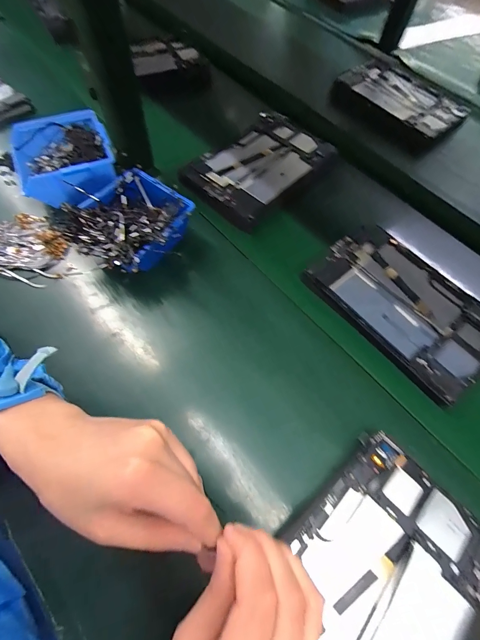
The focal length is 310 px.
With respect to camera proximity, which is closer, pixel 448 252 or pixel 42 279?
pixel 42 279

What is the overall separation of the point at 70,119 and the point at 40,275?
254mm

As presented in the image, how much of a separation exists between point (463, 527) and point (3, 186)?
2.447 feet

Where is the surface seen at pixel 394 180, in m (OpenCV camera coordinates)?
(0.290, -0.262, 0.582)

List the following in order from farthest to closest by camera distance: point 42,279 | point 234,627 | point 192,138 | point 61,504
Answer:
point 192,138 > point 42,279 > point 61,504 > point 234,627

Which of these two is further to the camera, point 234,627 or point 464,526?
point 464,526

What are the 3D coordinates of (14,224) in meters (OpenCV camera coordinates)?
(-0.330, -0.140, 0.453)

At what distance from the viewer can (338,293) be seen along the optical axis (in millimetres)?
409

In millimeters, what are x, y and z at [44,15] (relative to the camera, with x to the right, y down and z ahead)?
(-445, -695, 706)

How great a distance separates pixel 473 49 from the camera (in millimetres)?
768

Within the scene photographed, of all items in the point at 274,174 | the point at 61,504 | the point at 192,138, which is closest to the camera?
the point at 61,504

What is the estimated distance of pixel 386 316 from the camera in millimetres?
399

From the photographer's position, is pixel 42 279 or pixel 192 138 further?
pixel 192 138

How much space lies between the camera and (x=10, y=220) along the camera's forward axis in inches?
17.94

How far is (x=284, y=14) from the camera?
1.179 meters

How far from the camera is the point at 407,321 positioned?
1.314ft

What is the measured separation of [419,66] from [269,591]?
1.051 meters

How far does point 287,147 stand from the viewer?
541mm

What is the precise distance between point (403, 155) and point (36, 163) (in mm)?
740

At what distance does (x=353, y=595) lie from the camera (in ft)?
0.891

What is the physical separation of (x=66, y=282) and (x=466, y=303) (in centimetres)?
54.3

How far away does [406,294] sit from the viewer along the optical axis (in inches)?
16.45

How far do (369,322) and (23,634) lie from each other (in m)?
0.458
